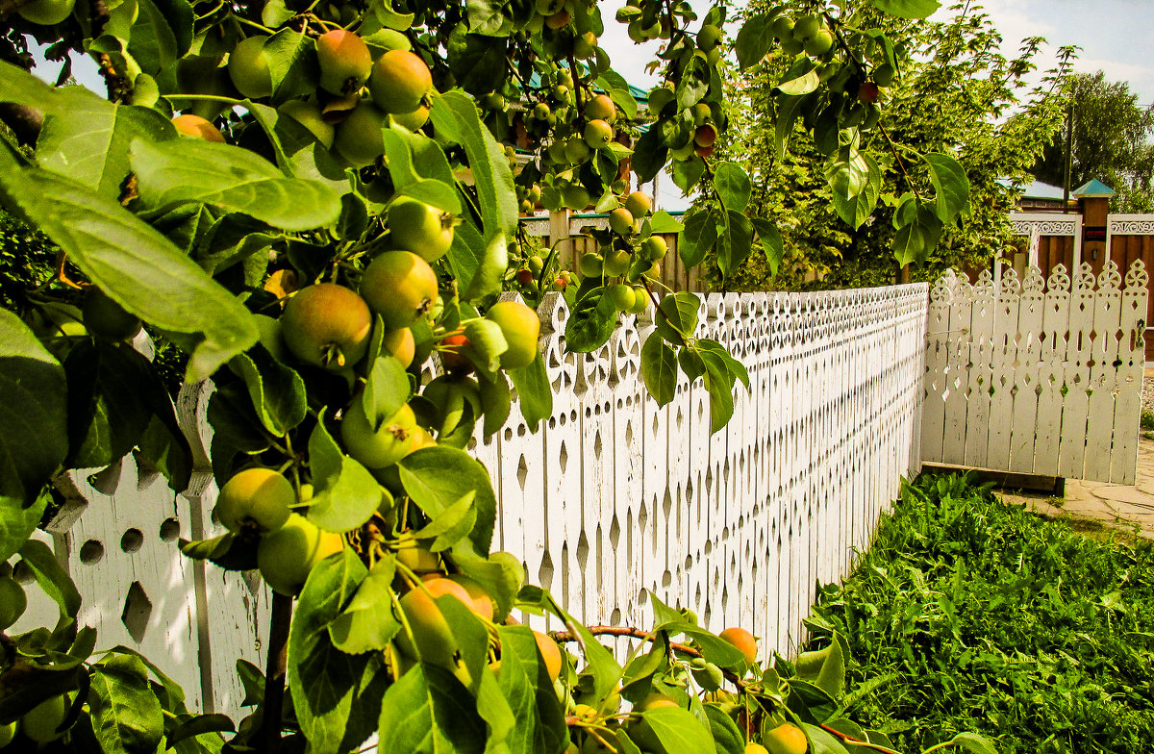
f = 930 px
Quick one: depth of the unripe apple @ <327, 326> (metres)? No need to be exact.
Measured from the camera, the unripe apple @ <327, 326> is 0.46 meters away.

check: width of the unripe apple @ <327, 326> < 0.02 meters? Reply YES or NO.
NO

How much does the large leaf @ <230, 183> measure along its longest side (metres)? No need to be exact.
At full length, the large leaf @ <230, 183> measures close to 0.09 meters.

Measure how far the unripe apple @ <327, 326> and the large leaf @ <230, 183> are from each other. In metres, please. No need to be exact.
The unripe apple @ <327, 326> and the large leaf @ <230, 183> are 0.09 meters apart.

